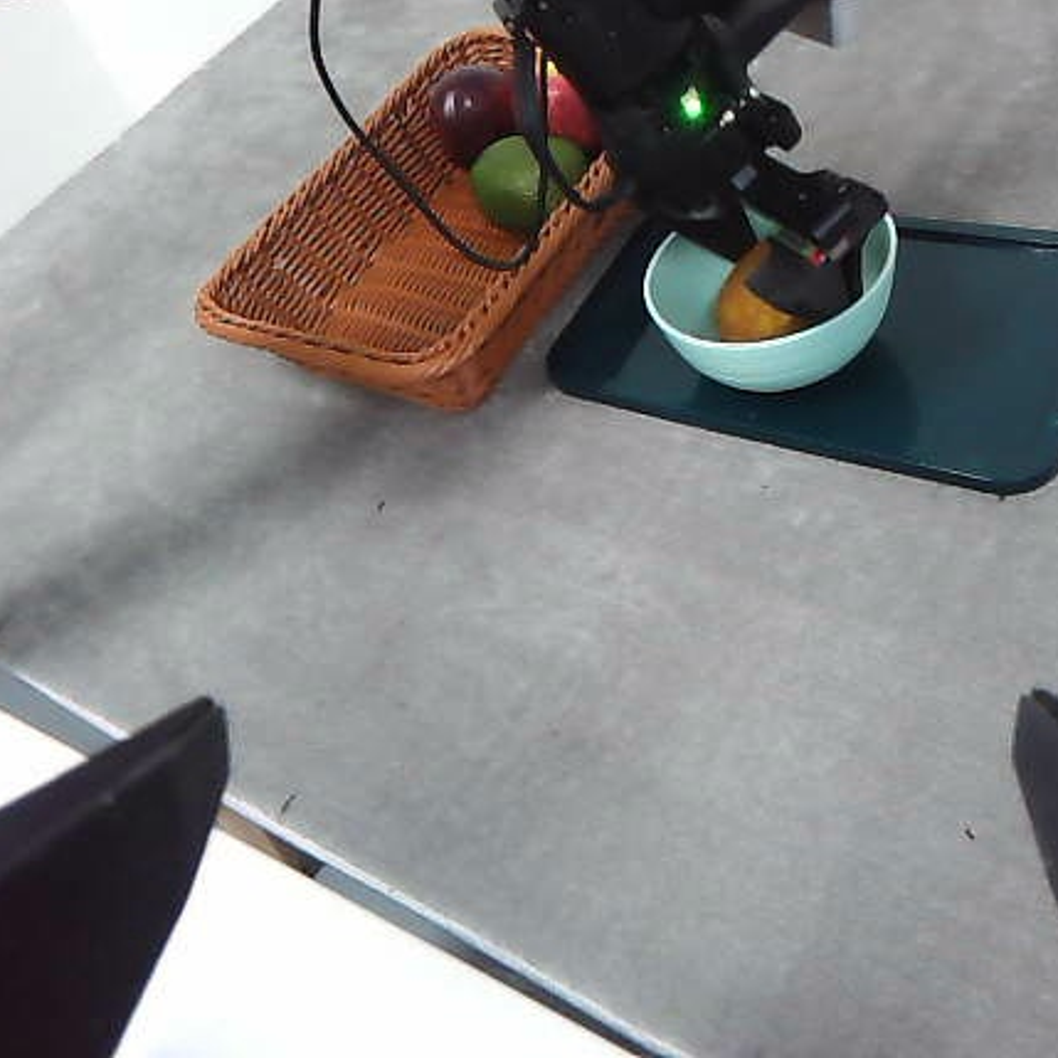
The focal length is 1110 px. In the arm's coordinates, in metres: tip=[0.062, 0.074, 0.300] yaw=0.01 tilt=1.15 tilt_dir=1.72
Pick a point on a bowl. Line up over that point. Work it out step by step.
Bowl: at (763, 356)
Spot straight below the gripper: below the image
Gap right in the image: about -0.004 m
Gap up in the image: about 0.313 m
Image right, in the arm's axes = (cos(yaw), sin(yaw)) = (cos(0.01), sin(0.01)) = (1.000, 0.010)
Image up, in the arm's axes = (-sin(yaw), cos(yaw)) = (-0.010, 1.000)
Move = gap right * image right + gap up * image up = -0.004 * (1.000, 0.010) + 0.313 * (-0.010, 1.000) = (-0.007, 0.313) m
Target = tip + move = (0.062, 0.074) + (-0.007, 0.313) = (0.055, 0.387) m
Length of the move = sqrt((-0.007)^2 + 0.313^2) = 0.313 m
Lined up to begin with (within 0.02 m)? 0.313 >= 0.02, so no
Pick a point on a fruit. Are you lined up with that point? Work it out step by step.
Fruit: at (753, 307)
Spot straight below the gripper: below the image
Gap right in the image: about -0.006 m
Gap up in the image: about 0.350 m
Image right, in the arm's axes = (cos(yaw), sin(yaw)) = (cos(0.01), sin(0.01)) = (1.000, 0.010)
Image up, in the arm's axes = (-sin(yaw), cos(yaw)) = (-0.010, 1.000)
Move = gap right * image right + gap up * image up = -0.006 * (1.000, 0.010) + 0.350 * (-0.010, 1.000) = (-0.009, 0.350) m
Target = tip + move = (0.062, 0.074) + (-0.009, 0.350) = (0.053, 0.424) m
Length of the move = sqrt((-0.009)^2 + 0.350^2) = 0.350 m
Lined up (within 0.02 m)? 0.350 >= 0.02, so no
